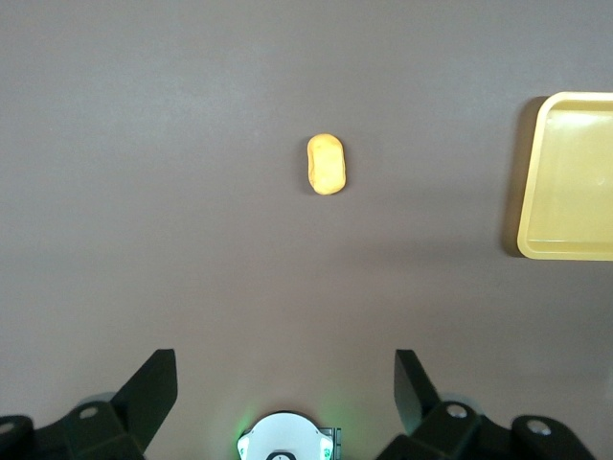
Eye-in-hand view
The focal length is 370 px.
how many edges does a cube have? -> A cube has 12 edges.
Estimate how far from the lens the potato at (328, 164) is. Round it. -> 22 inches.
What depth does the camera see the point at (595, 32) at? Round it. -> 22 inches.
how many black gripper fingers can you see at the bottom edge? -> There are two black gripper fingers.
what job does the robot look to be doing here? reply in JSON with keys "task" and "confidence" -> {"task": "pick up the small yellow object and place it in the yellow tray", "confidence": "medium"}
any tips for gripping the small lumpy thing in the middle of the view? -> Close the jaws gently across its narrower sides, since its rounded surface could slip or roll.
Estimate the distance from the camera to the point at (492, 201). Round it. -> 24 inches.
